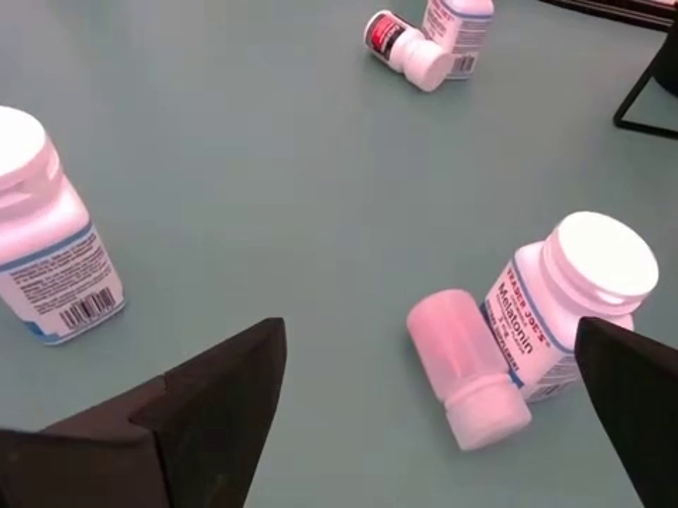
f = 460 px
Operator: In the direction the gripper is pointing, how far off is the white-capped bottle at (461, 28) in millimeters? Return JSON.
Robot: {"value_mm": 283}
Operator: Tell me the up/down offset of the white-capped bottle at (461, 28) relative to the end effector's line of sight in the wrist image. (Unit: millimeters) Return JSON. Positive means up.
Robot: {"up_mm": 95}
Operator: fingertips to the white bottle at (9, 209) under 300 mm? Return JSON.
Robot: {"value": true}
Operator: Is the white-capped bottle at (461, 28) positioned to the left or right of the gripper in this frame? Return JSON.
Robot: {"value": "right"}
